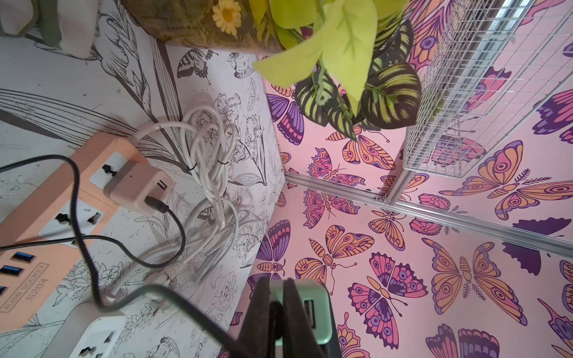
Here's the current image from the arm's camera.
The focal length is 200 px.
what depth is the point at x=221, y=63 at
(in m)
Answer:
0.343 meters.
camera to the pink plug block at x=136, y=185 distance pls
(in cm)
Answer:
18.2 centimeters.
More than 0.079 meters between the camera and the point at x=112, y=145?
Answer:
Yes.
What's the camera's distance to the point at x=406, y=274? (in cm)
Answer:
62.9 centimeters.
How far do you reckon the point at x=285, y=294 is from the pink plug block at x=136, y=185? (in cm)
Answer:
16.9 centimeters.
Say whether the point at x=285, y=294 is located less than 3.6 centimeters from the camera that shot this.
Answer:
No.
